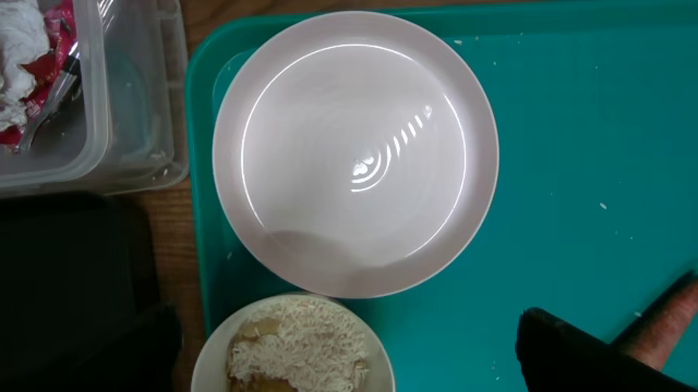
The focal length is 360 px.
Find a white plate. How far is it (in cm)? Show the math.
Position in the image: (357, 147)
Endpoints: (213, 154), (497, 154)
Span in the image = 497 - 213 = 284 px
Physical span ≈ 18.6 cm
Depth = focal length × physical span / span in the image = 360 × 18.6 / 284 = 23.6 cm
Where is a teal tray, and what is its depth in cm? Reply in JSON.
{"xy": [590, 83], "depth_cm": 25.8}
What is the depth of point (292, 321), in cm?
23.8
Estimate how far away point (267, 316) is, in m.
0.24
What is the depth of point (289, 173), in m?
0.24
